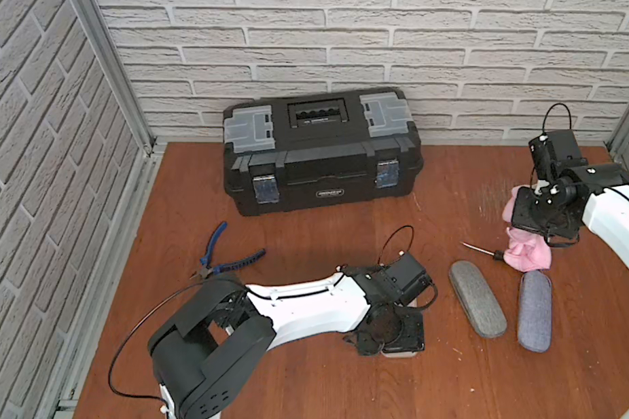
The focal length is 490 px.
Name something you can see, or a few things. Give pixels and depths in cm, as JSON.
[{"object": "black plastic toolbox", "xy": [317, 150], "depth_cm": 97.4}]
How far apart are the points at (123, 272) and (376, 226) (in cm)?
53.1
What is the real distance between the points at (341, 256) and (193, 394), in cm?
57.9
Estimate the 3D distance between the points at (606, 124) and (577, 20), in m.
0.332
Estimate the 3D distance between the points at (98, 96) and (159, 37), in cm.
18.3
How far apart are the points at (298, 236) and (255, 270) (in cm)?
11.7
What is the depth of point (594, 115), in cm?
121.0
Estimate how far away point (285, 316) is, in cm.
52.0
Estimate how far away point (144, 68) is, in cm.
111.2
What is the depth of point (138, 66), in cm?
110.4
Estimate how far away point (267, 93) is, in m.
1.165
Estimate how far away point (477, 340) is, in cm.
91.2
